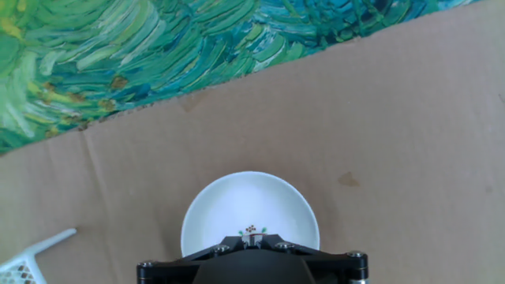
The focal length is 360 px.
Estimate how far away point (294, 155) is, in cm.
28.4
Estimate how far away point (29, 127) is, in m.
0.293
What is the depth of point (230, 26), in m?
0.289
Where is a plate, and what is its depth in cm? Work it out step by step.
Location: (245, 204)
Endpoints: (184, 215), (310, 209)
Apparent size = √((310 - 184)² + (215 - 209)²) = 126 px
True size ≈ 9.5 cm
Distance = focal length × true size / apparent size = 360 × 9.5 / 126 = 27.1 cm
